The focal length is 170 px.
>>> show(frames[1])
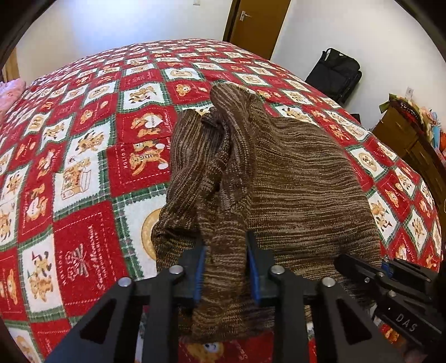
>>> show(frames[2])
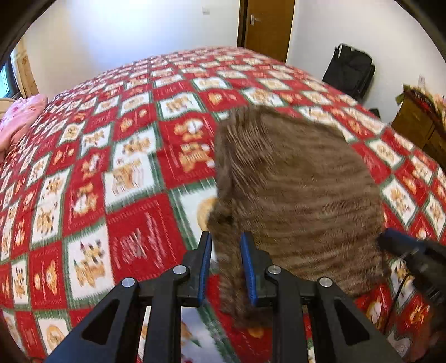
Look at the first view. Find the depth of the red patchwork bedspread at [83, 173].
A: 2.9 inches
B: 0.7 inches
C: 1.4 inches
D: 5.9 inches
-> D
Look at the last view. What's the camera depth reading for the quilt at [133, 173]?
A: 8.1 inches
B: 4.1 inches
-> A
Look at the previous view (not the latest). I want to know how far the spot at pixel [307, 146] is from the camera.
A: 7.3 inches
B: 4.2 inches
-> A
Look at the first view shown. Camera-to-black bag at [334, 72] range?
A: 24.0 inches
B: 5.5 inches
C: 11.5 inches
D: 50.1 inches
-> D
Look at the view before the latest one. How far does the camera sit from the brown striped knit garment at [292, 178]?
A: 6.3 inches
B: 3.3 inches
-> A
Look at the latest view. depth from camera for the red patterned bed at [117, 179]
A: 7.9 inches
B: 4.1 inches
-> A
